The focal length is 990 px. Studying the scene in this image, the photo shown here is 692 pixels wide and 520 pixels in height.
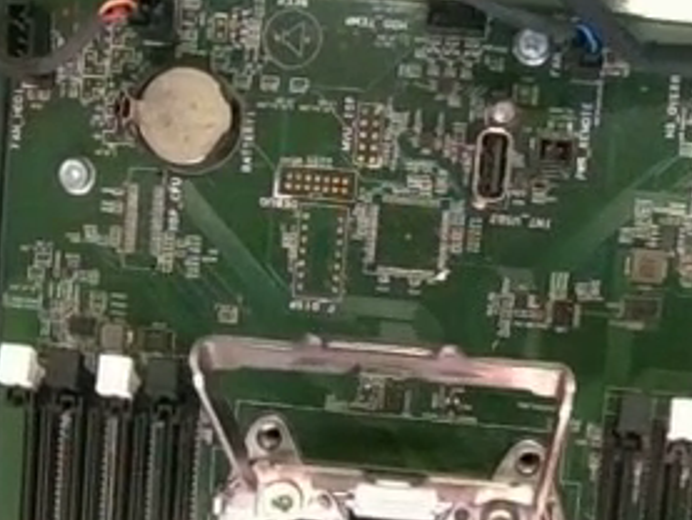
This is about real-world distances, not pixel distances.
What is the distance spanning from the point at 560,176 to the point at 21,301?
0.121 metres

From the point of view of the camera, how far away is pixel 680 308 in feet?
0.676

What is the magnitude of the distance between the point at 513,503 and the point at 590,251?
5.6 centimetres

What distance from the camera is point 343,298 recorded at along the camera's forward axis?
0.708 ft

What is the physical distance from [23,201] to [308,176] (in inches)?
2.47

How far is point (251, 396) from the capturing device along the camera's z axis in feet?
0.712

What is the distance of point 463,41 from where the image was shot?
0.214 metres

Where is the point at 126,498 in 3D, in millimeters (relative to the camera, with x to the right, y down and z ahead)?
(-48, 53, 219)

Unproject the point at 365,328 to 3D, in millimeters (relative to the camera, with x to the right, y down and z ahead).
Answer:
(5, 15, 215)

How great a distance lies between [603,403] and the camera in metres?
0.208

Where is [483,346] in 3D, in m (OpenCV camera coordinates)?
(0.030, 0.019, 0.211)

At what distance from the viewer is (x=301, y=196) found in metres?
0.217

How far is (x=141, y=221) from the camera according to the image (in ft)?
0.727

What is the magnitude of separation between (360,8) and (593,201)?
6.4 centimetres

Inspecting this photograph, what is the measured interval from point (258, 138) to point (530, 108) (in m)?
0.059

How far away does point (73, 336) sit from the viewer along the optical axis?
0.732 feet

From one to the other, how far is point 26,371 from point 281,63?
0.272ft

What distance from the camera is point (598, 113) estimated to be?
0.687 feet
